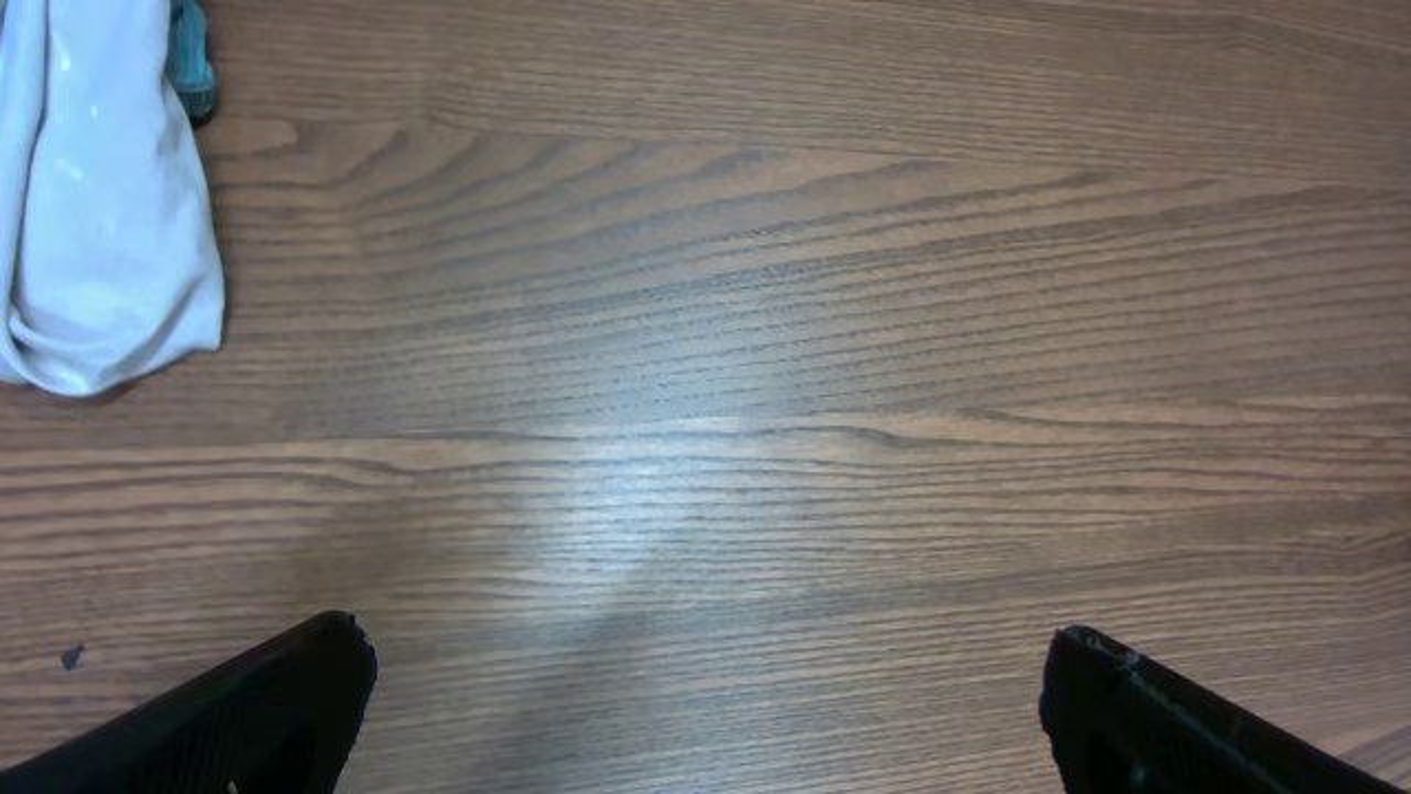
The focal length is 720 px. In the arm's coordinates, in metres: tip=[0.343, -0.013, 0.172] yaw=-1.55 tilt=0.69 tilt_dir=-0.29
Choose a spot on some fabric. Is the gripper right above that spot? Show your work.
Fabric: pixel (111, 261)
Where the gripper would land: (588, 578)
Offset right in the picture ~ -0.152 m
Offset up in the picture ~ 0.096 m
Picture right, in the arm's axes = (cos(yaw), sin(yaw)) = (cos(-1.55), sin(-1.55)) = (0.021, -1.000)
Picture up, in the arm's axes = (-sin(yaw), cos(yaw)) = (1.000, 0.021)
Move = offset right * picture right + offset up * picture up = -0.152 * (0.021, -1.000) + 0.096 * (1.000, 0.021) = (0.093, 0.154) m
New position = tip + move = (0.343, -0.013) + (0.093, 0.154) = (0.436, 0.141) m
Length of the move = sqrt(0.093**2 + 0.154**2) = 0.180 m
Lined up (within 0.02 m)? 0.180 >= 0.02, so no
